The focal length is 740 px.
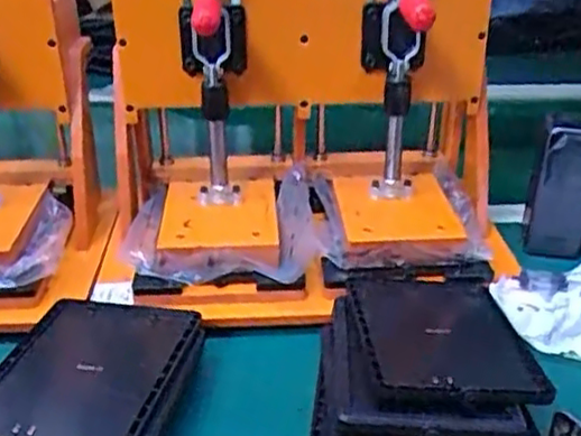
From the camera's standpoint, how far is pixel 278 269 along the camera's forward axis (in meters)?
0.62

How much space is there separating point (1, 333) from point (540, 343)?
0.43m

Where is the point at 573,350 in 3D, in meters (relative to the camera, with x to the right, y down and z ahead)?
(0.224, 0.104, 0.581)

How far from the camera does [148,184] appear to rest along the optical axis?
74.7 cm

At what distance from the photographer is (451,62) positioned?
764 millimetres

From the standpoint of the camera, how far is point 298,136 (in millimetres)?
751

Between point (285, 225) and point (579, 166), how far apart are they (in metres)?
0.28

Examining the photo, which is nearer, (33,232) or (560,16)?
(33,232)

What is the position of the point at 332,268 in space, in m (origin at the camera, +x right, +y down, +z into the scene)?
(0.036, 0.043, 0.632)

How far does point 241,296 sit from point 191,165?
7.94 inches

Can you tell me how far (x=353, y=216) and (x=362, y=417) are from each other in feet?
0.82

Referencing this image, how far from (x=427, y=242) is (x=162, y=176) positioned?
296mm

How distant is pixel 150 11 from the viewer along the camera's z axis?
631 millimetres

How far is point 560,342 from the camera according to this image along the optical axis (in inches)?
23.05

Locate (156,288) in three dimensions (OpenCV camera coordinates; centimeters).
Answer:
(-11.2, 5.9, 61.6)

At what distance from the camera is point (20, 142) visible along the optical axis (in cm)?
84.3

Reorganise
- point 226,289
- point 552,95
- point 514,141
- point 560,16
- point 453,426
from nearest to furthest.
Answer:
1. point 453,426
2. point 226,289
3. point 514,141
4. point 552,95
5. point 560,16

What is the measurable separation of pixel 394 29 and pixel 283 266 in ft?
0.74

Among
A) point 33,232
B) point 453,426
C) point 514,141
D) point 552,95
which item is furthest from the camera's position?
point 552,95

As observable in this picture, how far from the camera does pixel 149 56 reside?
0.65 metres

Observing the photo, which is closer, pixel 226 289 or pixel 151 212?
pixel 226 289

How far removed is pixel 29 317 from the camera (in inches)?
23.92

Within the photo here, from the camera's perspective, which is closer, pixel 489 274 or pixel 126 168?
pixel 489 274
